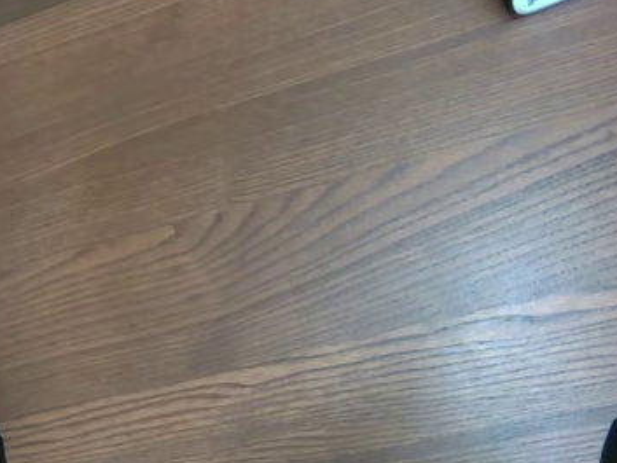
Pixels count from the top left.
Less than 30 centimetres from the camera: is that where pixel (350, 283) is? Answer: Nope.
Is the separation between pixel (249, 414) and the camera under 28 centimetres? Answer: Nope.
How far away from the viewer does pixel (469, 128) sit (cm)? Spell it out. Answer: Forty-two centimetres.
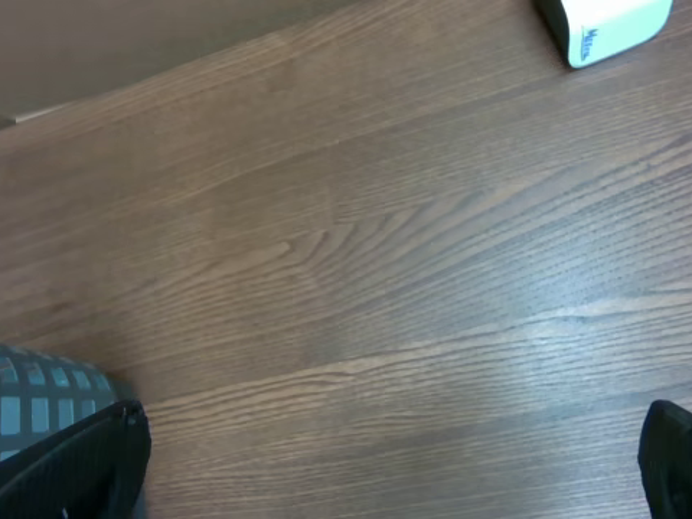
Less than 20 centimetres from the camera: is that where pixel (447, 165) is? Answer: Nope.
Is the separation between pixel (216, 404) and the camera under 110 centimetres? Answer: Yep.
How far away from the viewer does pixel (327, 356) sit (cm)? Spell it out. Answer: Forty-one centimetres.
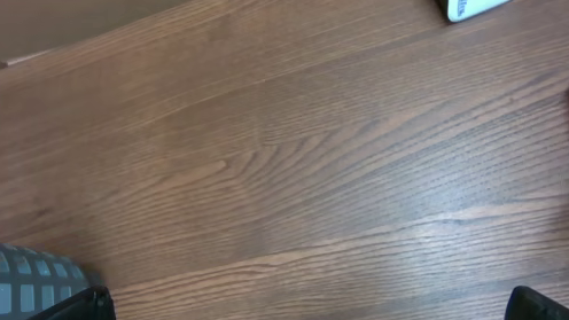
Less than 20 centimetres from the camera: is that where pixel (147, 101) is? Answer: Nope.
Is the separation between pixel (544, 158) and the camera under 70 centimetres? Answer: Yep.
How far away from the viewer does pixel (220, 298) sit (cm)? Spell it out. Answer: Forty-one centimetres.
